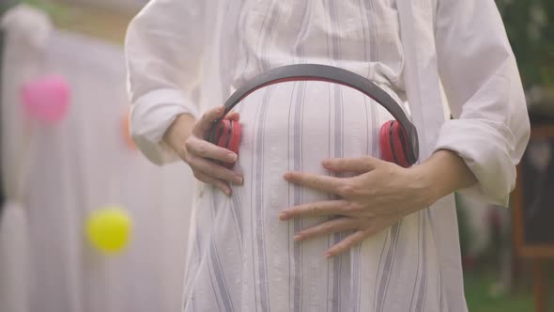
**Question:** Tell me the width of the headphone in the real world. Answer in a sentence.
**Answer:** In reality, the headphone is 0.24 m wide.

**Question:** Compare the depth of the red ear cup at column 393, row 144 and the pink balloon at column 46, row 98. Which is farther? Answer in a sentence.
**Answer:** Of the two, the red ear cup at column 393, row 144 and the pink balloon at column 46, row 98, the farther is the pink balloon.

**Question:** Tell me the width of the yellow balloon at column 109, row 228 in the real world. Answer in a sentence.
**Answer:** The real width of the yellow balloon at column 109, row 228 is roughly 0.19 m.

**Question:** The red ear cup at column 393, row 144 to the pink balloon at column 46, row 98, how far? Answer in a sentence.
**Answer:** The distance separating the red ear cup at column 393, row 144 and the pink balloon at column 46, row 98 is roughly 2.69 m.

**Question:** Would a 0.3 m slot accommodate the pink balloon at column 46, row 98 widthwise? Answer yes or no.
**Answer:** yes

